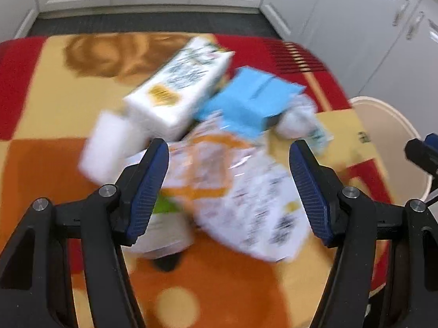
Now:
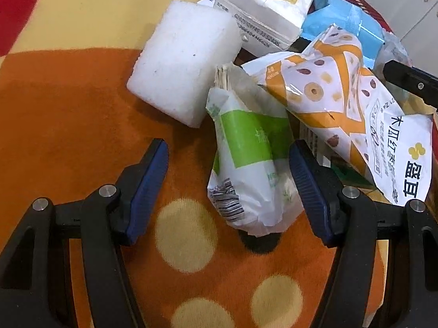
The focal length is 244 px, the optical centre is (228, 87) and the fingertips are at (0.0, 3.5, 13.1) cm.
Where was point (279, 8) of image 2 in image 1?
[161, 113]
